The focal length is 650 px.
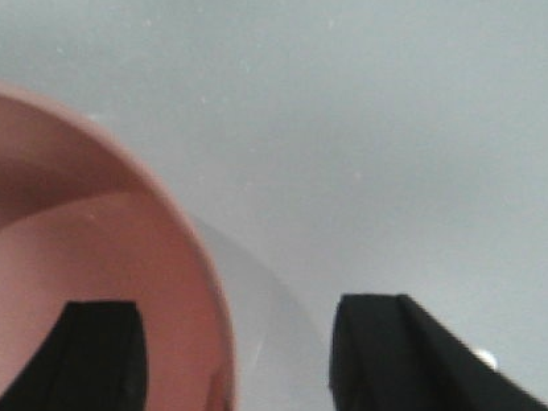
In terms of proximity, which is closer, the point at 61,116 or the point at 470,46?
the point at 61,116

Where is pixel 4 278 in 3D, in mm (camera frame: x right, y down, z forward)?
(-79, 21, 186)

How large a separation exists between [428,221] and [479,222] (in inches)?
0.56

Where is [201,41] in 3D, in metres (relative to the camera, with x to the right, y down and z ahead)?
(-0.021, -0.048, 0.187)

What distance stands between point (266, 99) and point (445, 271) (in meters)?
0.072

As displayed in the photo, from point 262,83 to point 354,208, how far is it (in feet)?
0.148

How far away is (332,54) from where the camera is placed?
0.189 m

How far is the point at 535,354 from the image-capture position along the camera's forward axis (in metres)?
0.194

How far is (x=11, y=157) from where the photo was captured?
165mm

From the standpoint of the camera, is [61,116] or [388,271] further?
[388,271]

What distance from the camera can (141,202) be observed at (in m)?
0.180

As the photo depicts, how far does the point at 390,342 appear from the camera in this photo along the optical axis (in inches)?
3.85

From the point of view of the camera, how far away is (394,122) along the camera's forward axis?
0.626ft

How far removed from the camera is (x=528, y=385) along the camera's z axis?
0.195 m

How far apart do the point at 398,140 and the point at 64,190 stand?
97 mm

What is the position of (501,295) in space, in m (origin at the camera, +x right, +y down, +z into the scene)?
(0.064, 0.025, 0.194)

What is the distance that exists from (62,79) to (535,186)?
13.9 cm

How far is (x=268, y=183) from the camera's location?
191mm

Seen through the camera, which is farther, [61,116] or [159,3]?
[159,3]

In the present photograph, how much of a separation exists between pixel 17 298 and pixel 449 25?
0.483ft

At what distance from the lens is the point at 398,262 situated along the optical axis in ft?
0.636
